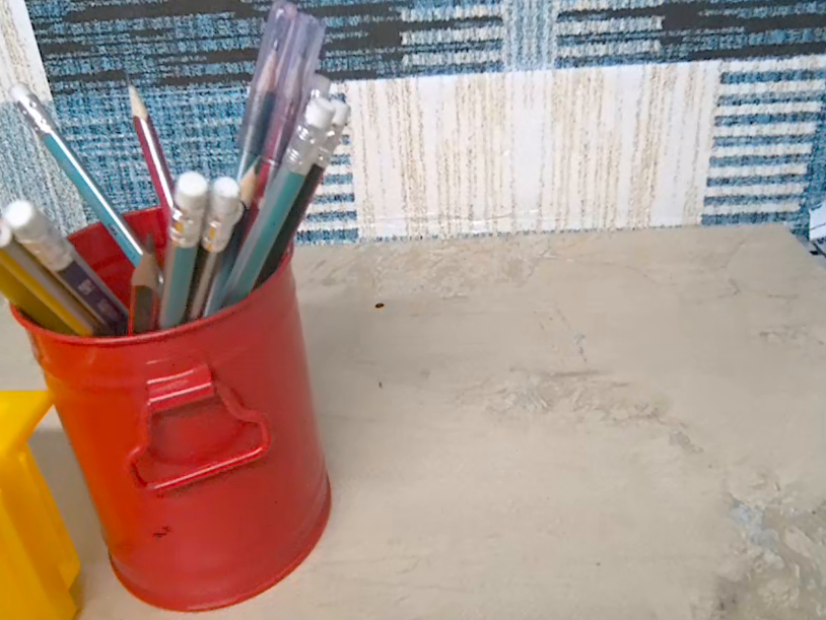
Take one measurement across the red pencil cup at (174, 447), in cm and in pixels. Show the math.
Physical size ~ 8.1 cm
Edge pixels: (80, 465), (314, 422)
Size in pixels = sqrt((314 - 80)**2 + (465 - 422)**2) = 238 px
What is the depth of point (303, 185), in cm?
20.0
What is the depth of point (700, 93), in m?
0.478
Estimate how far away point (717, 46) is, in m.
0.464
